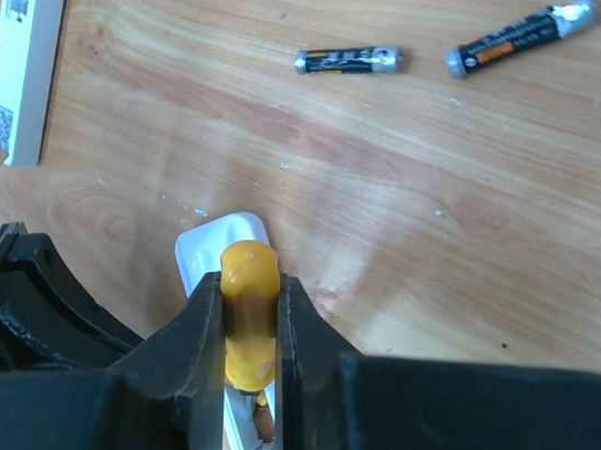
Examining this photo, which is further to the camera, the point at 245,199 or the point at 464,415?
the point at 245,199

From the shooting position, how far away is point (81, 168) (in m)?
0.28

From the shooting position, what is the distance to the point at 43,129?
295 millimetres

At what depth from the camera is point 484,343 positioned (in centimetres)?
18.1

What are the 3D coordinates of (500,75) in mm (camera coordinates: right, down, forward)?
(68, -51, 171)

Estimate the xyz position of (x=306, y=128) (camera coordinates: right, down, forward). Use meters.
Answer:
(0.002, -0.042, 0.207)

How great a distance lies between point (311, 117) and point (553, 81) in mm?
88

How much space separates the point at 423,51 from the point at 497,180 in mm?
55

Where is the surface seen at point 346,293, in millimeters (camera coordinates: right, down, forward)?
(19, 29, 205)

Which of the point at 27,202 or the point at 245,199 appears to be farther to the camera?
the point at 27,202

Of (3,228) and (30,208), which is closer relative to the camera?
(3,228)

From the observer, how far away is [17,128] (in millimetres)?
277

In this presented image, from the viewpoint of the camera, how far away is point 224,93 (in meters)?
0.23

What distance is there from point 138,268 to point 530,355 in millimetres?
196

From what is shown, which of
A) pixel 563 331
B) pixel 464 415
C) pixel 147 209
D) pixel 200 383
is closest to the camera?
pixel 464 415

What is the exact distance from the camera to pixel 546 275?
0.557 feet

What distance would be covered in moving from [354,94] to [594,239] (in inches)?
3.87

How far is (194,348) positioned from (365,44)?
0.15 m

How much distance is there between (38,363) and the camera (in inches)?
6.91

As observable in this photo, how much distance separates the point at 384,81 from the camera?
189 mm

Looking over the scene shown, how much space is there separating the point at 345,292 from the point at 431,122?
76 millimetres

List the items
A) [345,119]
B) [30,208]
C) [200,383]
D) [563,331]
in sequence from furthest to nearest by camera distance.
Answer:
[30,208] → [345,119] → [563,331] → [200,383]

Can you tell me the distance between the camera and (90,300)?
8.13 inches
